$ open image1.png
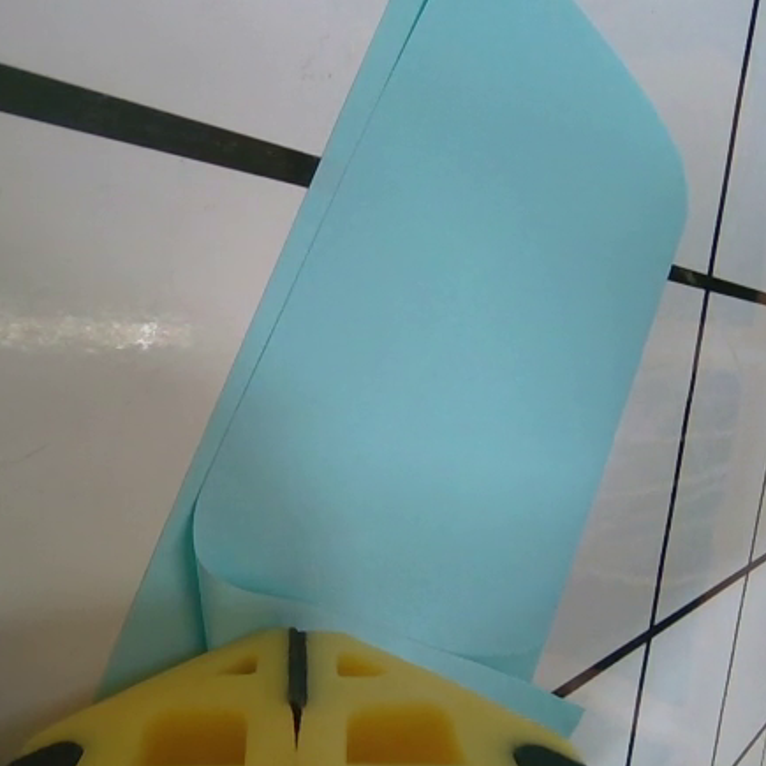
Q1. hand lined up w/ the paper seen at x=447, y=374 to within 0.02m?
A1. no

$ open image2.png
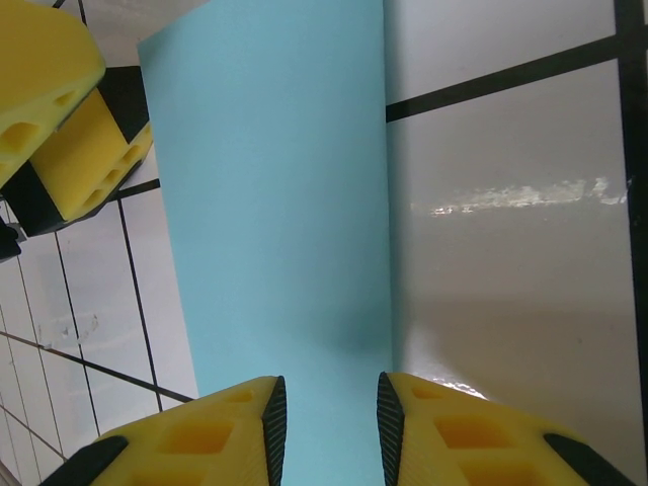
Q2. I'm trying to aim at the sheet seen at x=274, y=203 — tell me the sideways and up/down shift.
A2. left by 0.017m, up by 0.031m

